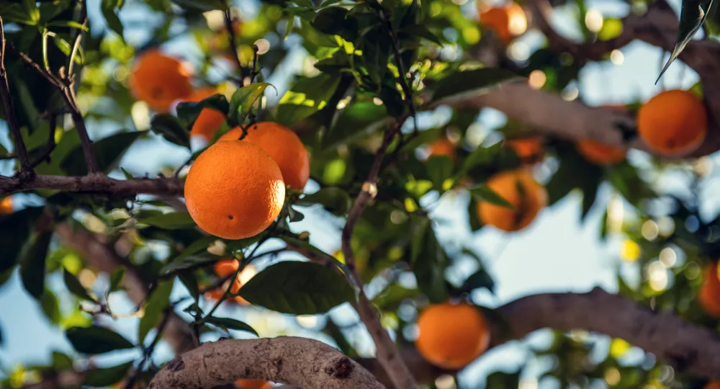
**Question:** is the green leaf near column 298, row 289 closer than 140 centimeters to the camera
Yes or no?
**Answer:** yes

**Question:** is the orange near column 234, row 190 closer than 100 centimeters to the camera
Yes or no?
**Answer:** yes

**Question:** is the point at column 227, row 179 closer than 90 centimeters to the camera
Yes or no?
**Answer:** yes

